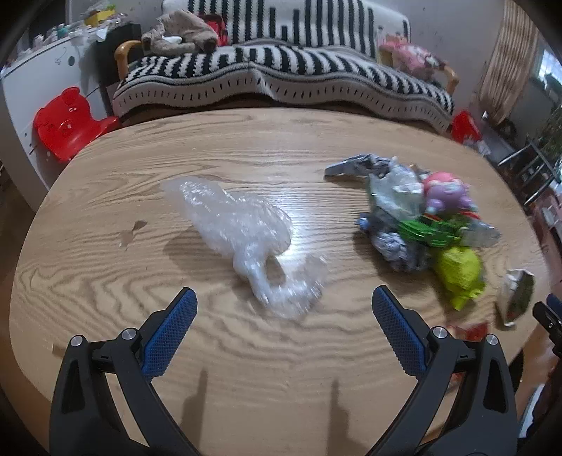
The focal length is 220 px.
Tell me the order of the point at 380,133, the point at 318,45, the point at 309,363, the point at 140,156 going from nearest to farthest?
the point at 309,363 < the point at 140,156 < the point at 380,133 < the point at 318,45

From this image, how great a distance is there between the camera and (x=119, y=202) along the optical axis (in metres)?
0.233

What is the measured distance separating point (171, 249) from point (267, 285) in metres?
0.109

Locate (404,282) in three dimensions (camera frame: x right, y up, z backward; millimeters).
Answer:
(130, -59, -200)

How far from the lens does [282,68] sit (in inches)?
25.59

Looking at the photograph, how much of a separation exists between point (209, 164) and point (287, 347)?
0.247m

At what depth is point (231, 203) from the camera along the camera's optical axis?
6.68 inches

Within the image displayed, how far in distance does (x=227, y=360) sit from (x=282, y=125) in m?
0.358

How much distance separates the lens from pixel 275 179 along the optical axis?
0.885ft

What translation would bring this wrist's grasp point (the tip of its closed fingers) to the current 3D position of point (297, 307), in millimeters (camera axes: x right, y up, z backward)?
(13, -35, -51)

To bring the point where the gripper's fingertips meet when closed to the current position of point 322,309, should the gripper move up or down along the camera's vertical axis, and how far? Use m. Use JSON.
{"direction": "down", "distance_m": 0.038}

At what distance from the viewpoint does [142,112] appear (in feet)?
2.220

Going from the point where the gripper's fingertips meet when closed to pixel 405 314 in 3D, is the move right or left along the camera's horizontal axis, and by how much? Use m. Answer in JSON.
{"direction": "right", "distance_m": 0.055}

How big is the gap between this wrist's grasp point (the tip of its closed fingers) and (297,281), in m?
0.067

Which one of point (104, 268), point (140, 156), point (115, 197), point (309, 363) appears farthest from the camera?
point (140, 156)

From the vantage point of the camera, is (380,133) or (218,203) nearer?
(218,203)

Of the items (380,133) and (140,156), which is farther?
(380,133)

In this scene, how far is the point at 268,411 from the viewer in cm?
12.6

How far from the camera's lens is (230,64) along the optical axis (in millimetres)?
620

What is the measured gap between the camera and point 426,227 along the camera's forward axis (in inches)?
6.87

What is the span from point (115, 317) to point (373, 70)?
3.603 ft

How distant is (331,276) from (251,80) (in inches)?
30.19

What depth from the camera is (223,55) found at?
2.076 feet

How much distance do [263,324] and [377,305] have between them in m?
0.103

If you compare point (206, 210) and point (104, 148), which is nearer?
point (206, 210)

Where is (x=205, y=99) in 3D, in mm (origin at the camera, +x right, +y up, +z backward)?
(-300, 498, -695)

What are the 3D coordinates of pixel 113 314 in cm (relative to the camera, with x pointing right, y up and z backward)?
(-16.9, -8.7, -15.4)
